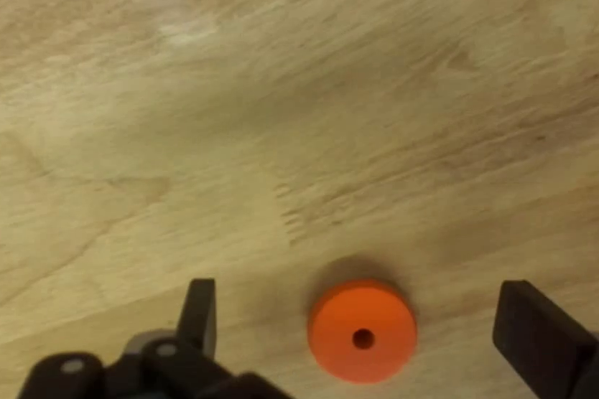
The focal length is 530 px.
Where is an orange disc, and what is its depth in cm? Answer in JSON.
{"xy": [360, 322], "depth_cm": 17.6}
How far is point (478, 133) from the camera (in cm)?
17.1
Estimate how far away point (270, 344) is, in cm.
19.1
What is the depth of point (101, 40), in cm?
17.1
